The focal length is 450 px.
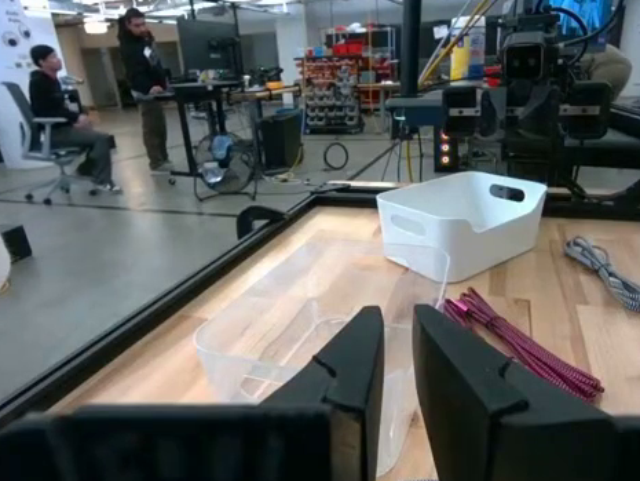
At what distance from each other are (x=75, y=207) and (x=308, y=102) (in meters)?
2.295

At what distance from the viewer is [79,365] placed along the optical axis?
37.2 cm

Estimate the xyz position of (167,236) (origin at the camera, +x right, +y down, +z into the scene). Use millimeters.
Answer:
(-894, -24, 2703)

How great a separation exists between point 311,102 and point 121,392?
4.372 metres

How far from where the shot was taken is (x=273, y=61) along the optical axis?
447.9 cm

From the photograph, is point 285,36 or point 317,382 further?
point 285,36

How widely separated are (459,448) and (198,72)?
401.0 centimetres

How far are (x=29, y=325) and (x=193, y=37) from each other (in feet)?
8.479

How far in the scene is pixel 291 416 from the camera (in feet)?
0.120

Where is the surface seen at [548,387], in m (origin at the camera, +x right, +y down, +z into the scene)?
(0.033, 0.022, 0.062)

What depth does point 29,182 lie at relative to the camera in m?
3.936

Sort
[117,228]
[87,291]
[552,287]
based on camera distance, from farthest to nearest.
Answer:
[117,228], [87,291], [552,287]

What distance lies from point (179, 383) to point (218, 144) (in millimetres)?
3449

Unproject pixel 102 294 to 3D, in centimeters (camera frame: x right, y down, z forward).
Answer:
(-101.1, 25.1, 215.7)

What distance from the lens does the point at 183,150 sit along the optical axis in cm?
414.4

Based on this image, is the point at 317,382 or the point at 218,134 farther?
the point at 218,134

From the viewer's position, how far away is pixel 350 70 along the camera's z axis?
4.319m

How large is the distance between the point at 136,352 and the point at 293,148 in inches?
133.71

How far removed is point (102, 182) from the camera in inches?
146.02

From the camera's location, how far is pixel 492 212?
1.955 feet

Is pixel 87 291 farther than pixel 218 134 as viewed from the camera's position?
No

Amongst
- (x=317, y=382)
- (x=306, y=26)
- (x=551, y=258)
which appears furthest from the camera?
(x=306, y=26)

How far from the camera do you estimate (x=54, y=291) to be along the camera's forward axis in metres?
2.246
